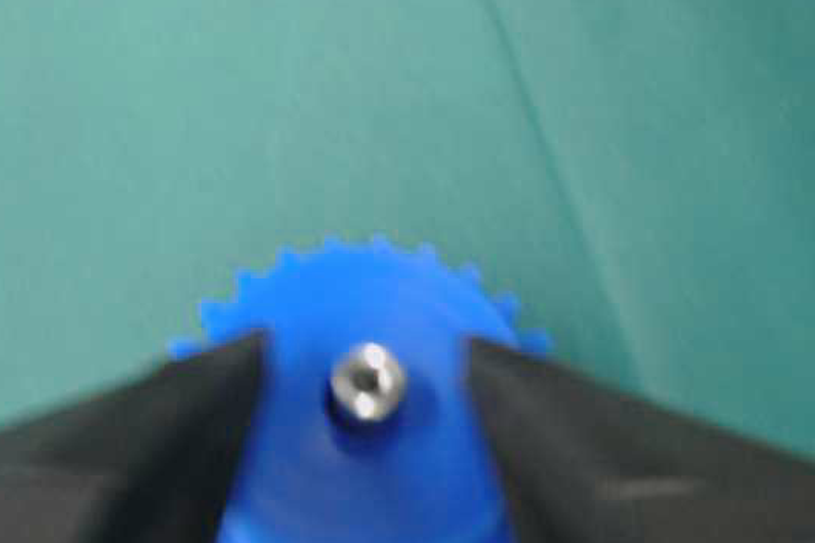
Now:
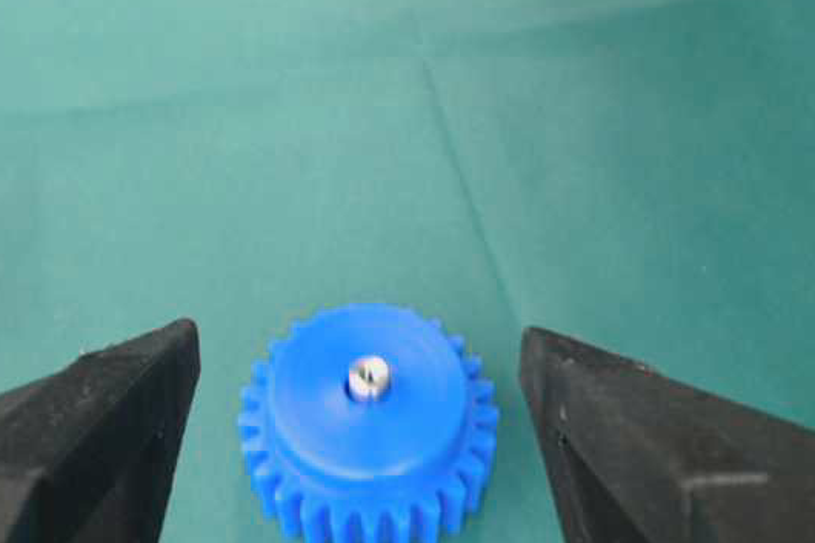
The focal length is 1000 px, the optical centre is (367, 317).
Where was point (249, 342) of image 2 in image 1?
[177, 290]
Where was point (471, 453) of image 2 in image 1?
hidden
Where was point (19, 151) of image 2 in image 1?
out of view
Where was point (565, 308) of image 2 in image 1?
[662, 236]
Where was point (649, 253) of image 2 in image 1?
[787, 148]
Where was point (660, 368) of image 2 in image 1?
[811, 334]
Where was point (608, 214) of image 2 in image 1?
[722, 87]
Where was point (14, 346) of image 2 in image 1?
out of view
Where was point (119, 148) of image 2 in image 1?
out of view
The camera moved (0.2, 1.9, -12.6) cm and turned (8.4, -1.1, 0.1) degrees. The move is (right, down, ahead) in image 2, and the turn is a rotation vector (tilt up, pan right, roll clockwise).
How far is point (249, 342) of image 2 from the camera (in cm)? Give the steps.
Same point in image 1: (177, 290)
Lens distortion: small
Without the rotation = (177, 290) rotated by (-8.4, 1.1, -0.1) degrees = (196, 437)
Disparity in y = 437 - 342 = 95 px
Pixels from centre = 437 - 317 = 120 px
Depth = (focal length × move down - pixels from centre × move ahead) / disparity = (1000 × 1.9 - 120 × (-12.6)) / 95 = (1900 - (-1512)) / 95 = 3412 / 95 = 35.9 cm
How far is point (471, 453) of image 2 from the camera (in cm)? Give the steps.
Same point in image 1: hidden, so can't triangulate
Depth ≈ 29.5 cm
